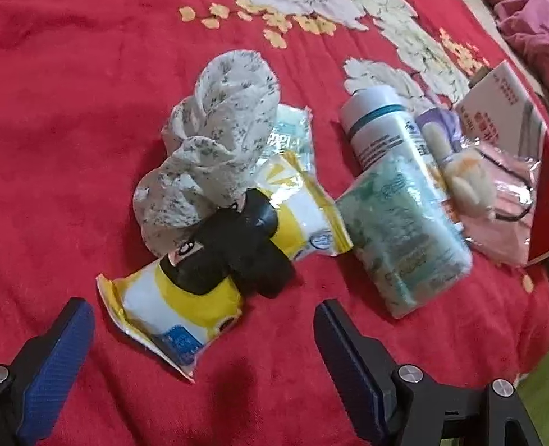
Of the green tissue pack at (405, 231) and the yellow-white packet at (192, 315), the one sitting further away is the green tissue pack.
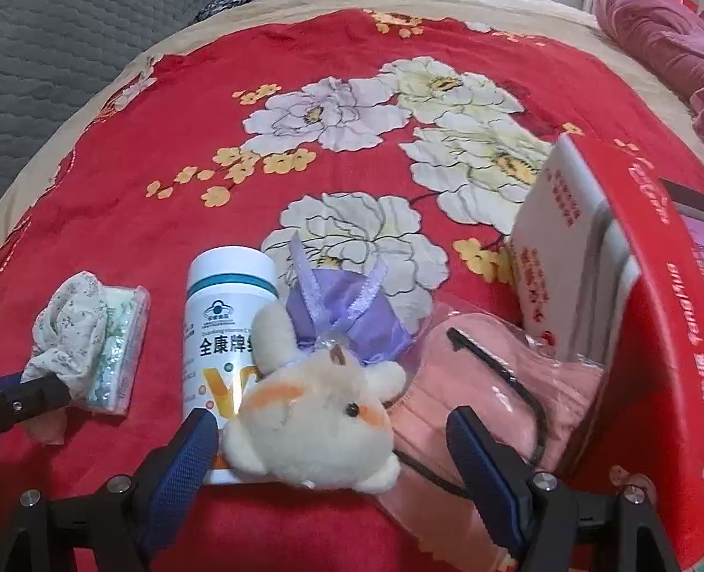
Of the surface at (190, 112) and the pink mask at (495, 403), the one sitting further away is the surface at (190, 112).
